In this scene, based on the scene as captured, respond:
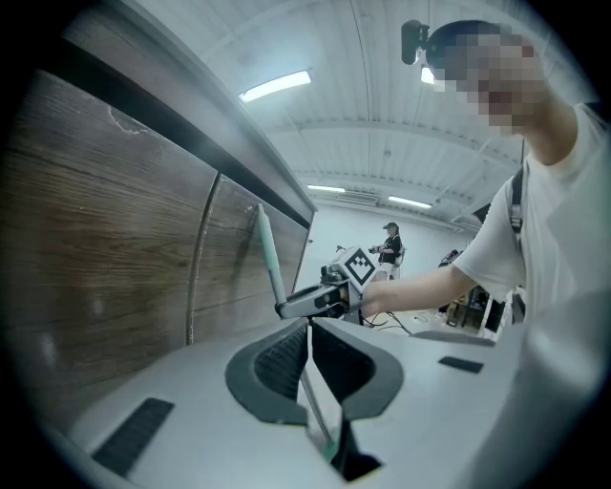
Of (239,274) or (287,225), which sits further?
(287,225)

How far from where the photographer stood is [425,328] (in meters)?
1.456

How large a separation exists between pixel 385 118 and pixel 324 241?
12.505 feet

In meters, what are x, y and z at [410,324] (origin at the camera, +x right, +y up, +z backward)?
(1.371, -1.075, -1.529)

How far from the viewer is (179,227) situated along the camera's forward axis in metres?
0.132

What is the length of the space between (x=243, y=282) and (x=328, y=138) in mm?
3266

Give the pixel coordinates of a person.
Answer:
[390,244]

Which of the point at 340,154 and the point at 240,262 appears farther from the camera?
the point at 340,154

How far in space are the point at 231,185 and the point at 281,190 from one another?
0.431 ft

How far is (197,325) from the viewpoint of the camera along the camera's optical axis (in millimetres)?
170

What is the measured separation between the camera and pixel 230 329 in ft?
0.797

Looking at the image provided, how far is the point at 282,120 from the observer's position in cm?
233.5

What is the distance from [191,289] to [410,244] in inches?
204.27

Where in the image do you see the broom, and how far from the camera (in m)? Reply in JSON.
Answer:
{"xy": [268, 259], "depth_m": 0.245}

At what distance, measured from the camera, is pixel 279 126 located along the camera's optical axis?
249.6 cm

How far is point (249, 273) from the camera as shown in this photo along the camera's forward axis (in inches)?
10.76

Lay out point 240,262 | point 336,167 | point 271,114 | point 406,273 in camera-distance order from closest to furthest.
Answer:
1. point 240,262
2. point 271,114
3. point 336,167
4. point 406,273

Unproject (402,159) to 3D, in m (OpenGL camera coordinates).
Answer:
(1.972, 1.779, -2.437)

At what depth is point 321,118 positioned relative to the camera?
6.929 feet
